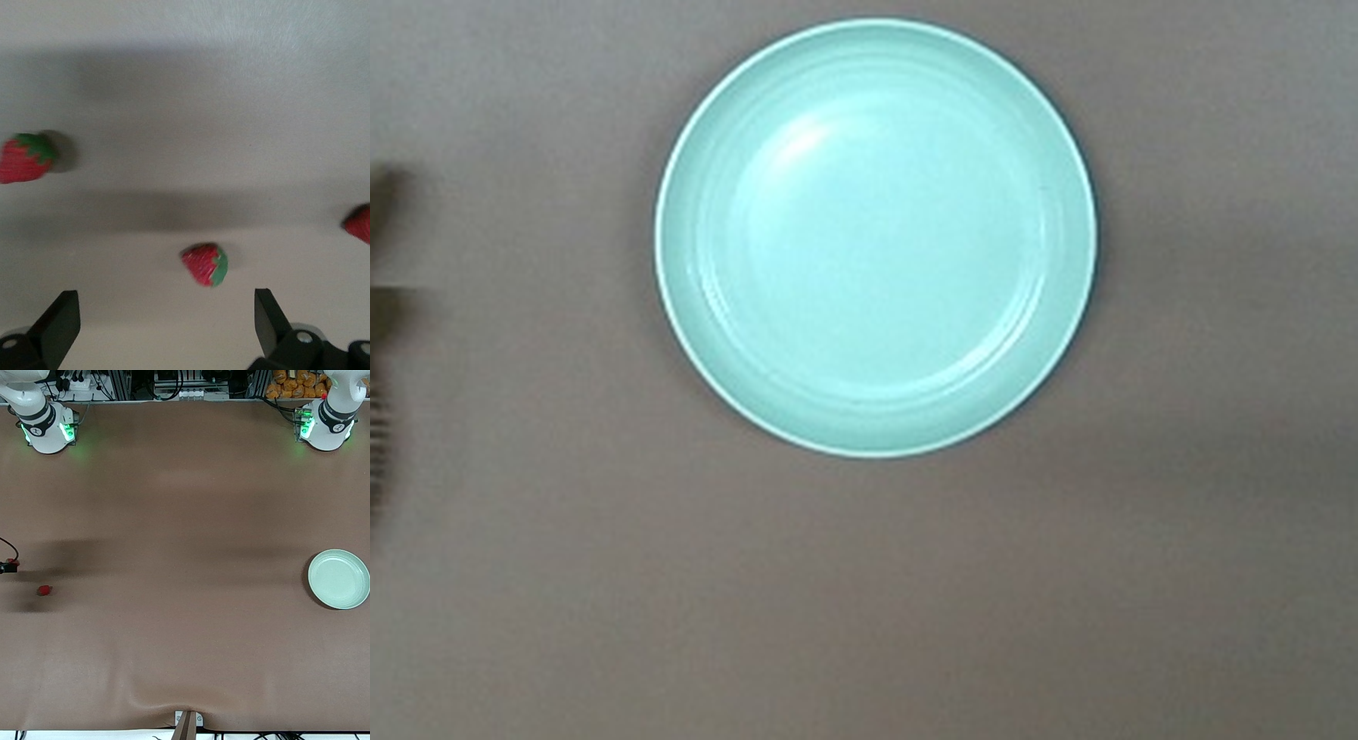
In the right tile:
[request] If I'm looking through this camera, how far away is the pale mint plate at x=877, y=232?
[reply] 56 cm
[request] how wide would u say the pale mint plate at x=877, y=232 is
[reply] 20 cm
